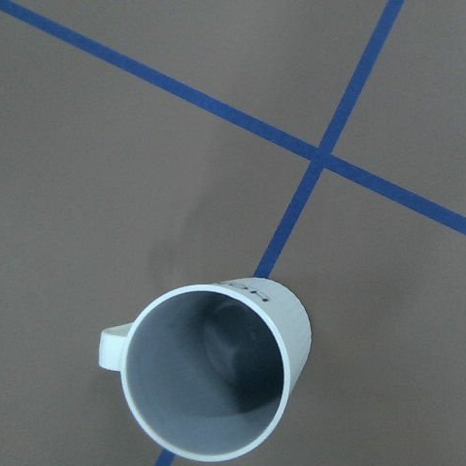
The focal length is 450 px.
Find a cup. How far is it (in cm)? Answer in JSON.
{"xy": [209, 361], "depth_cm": 29.9}
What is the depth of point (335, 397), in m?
0.292
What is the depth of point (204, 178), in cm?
31.1
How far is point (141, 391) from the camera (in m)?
0.225
